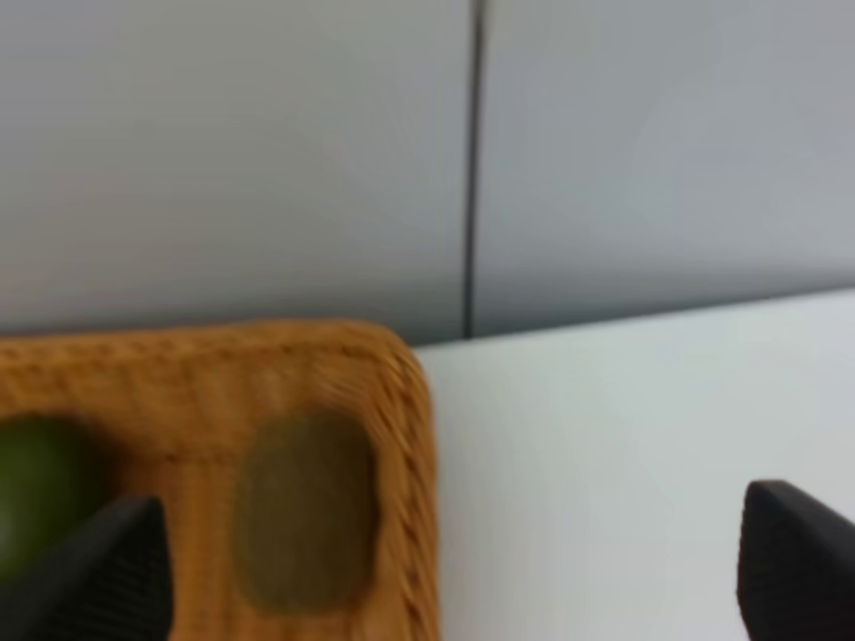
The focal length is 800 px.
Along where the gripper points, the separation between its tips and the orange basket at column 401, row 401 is 7.0 inches.
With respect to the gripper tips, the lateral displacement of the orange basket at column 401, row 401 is 0.5 inches to the left.
